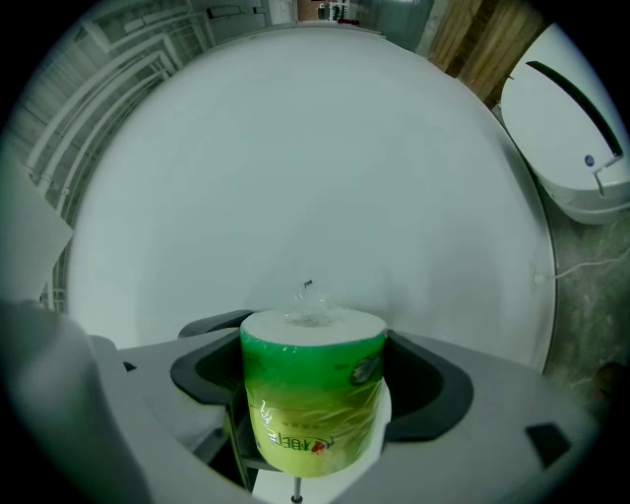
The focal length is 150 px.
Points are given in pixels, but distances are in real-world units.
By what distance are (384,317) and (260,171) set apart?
0.829 ft

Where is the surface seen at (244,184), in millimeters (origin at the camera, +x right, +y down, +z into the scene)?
(-100, -96, 188)

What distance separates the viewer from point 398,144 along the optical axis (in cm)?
19.7

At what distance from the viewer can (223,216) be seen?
181 millimetres

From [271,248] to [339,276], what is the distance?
86 millimetres

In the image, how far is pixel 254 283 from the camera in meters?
0.17

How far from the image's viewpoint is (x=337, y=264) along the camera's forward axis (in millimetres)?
169

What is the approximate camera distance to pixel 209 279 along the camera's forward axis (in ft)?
0.55

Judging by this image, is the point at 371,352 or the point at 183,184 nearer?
the point at 371,352

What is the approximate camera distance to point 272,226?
177mm

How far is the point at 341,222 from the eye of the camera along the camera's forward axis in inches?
6.94

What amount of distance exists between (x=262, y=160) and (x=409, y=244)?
236mm

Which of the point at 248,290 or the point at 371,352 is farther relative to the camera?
the point at 248,290

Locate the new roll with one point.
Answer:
[313,394]

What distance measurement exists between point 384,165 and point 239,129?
26.2 centimetres

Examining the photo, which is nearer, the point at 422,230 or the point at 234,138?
the point at 422,230

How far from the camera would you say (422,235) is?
0.565ft

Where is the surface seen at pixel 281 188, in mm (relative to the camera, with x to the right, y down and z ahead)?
(-46, -85, 185)
